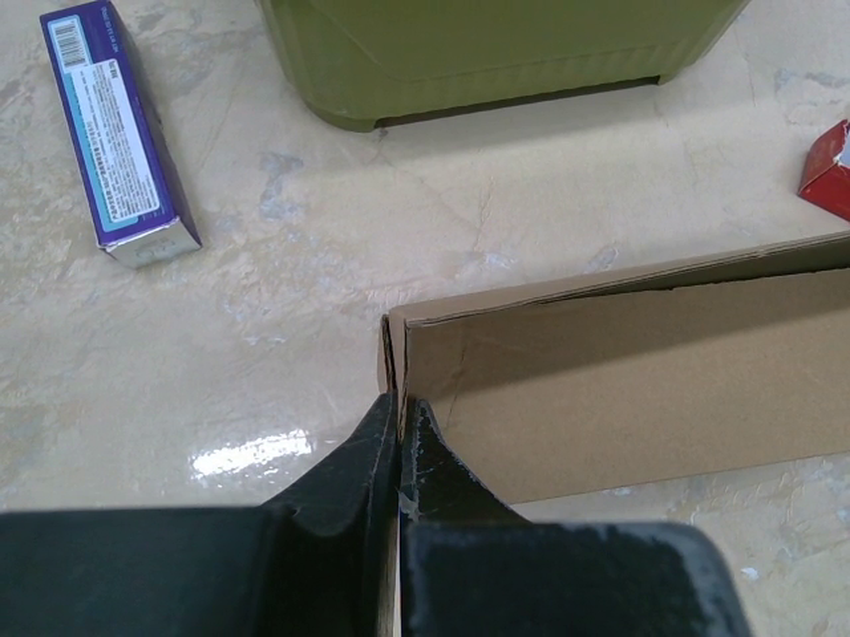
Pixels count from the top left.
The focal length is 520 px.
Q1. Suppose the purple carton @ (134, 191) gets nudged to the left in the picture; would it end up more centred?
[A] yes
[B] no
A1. [B]

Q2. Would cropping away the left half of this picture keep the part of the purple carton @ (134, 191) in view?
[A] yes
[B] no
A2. [B]

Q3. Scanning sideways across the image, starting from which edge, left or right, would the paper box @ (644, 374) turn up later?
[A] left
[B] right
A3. [A]

